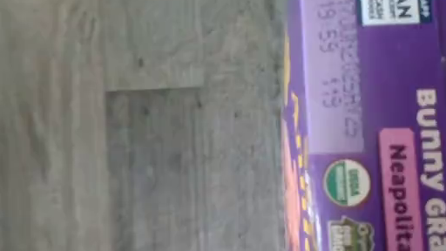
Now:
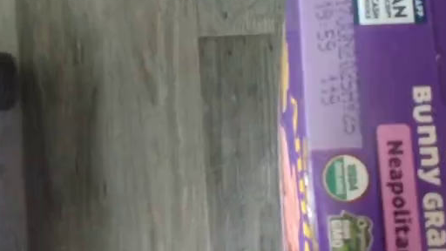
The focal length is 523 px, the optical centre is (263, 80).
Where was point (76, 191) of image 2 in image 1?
out of view
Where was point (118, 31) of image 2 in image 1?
[0, 84]
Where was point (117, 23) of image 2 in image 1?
[0, 74]
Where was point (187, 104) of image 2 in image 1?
[89, 178]
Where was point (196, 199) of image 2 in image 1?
out of view
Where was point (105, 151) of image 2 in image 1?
out of view
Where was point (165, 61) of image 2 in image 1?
[62, 122]
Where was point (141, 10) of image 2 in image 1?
[31, 56]
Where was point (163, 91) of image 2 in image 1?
[57, 161]
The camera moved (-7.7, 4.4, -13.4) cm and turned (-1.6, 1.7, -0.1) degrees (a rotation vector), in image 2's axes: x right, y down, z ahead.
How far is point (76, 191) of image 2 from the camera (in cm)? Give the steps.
In image 1: out of view, so can't triangulate
Depth ≈ 57.5 cm
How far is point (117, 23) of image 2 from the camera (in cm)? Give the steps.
In image 1: (0, 74)
Lens distortion: small
Without the rotation = (0, 74) rotated by (1.6, -1.7, 0.1) degrees = (-20, 59)
Parallax in x = -20 − 117 = -137 px
Pixels from centre = -20 − 263 = -283 px
Depth = (focal length × move right − pixels from centre × move ahead) / parallax = (523 × (-7.7) − (-283) × (-13.4)) / (-137) = (-4027.1 − 3792.2) / (-137) = -7819.3 / (-137) = 57.1 cm
